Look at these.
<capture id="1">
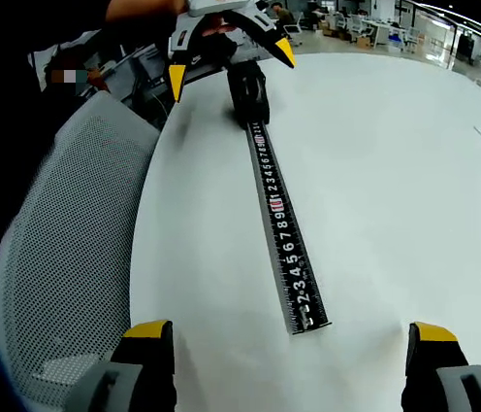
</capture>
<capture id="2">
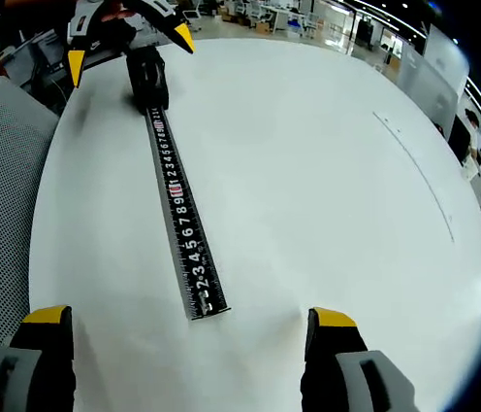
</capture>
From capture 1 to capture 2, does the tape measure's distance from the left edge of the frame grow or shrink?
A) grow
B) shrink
B)
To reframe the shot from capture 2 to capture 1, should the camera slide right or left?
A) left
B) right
A)
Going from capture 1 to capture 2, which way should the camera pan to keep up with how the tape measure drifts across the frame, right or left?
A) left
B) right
A)
